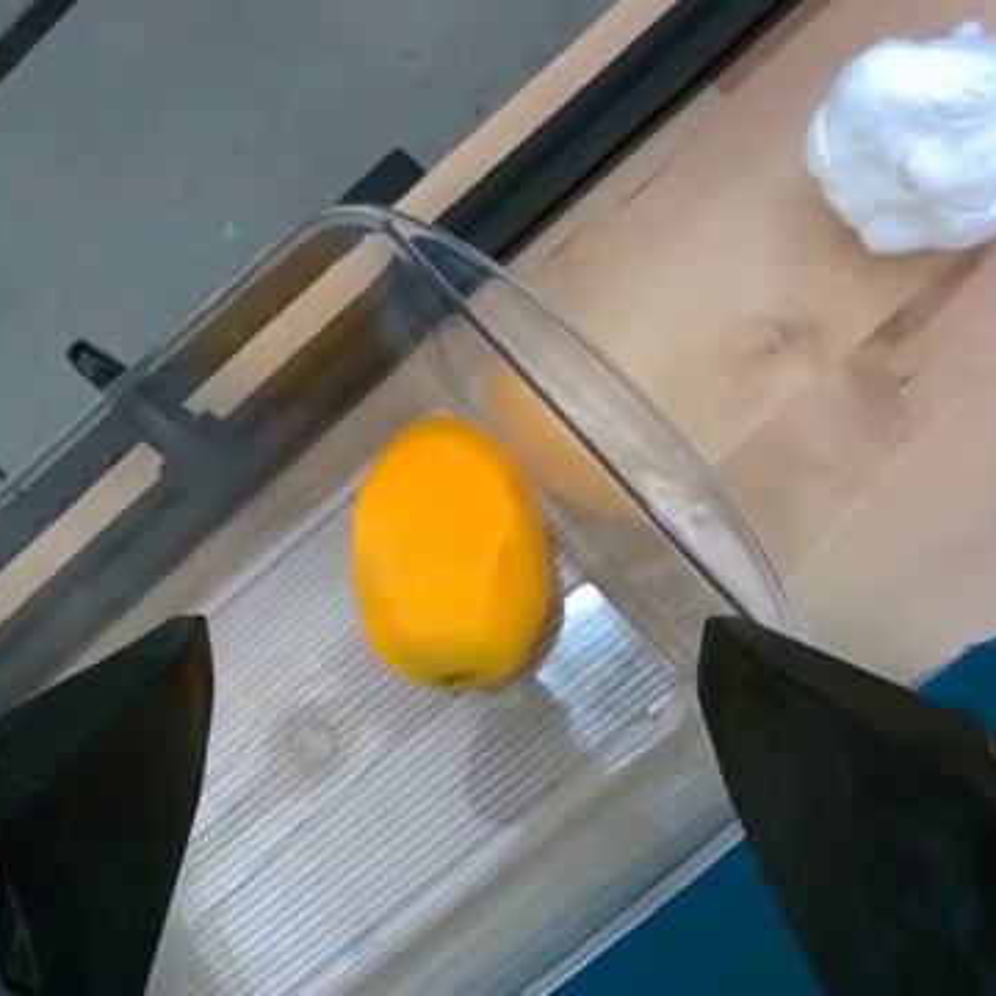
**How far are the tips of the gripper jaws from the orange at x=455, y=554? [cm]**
Approx. 11.9 cm.

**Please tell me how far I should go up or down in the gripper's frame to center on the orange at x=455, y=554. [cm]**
Down by 3.4 cm.

